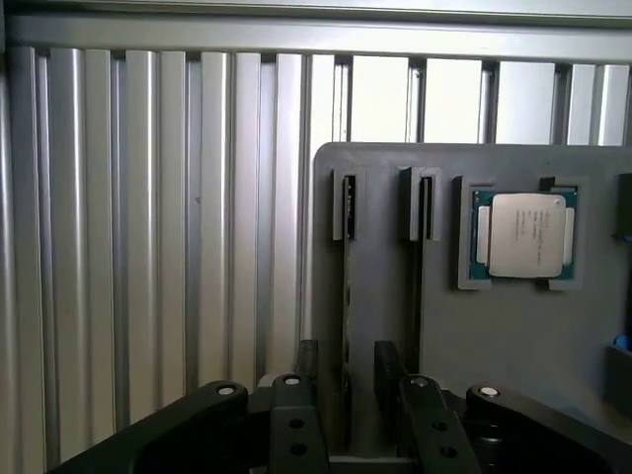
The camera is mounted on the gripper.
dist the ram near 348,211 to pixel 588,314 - 14.6 centimeters
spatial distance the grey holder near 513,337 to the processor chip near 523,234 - 5.8 centimeters
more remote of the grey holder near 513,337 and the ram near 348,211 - The grey holder
